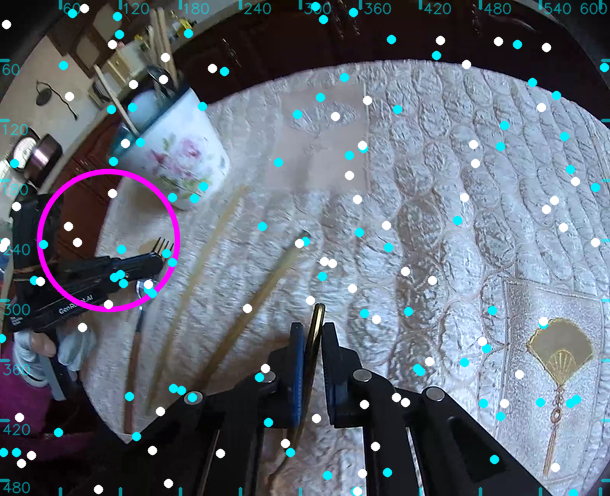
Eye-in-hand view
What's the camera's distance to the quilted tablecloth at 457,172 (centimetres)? Approximately 14.5 cm
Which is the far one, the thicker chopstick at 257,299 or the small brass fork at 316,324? The thicker chopstick
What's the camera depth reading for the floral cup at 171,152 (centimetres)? Approximately 17.2 cm
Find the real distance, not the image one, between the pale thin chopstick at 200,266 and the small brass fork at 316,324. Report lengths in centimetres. Approximately 12.9 cm
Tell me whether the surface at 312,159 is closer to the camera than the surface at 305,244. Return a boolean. False
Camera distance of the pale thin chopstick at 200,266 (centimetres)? Approximately 19.4 cm
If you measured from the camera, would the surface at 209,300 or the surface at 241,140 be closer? The surface at 209,300
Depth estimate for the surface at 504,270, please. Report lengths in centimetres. Approximately 10.7 cm
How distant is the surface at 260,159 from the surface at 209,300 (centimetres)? Approximately 15.4 cm
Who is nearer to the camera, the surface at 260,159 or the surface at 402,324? The surface at 402,324
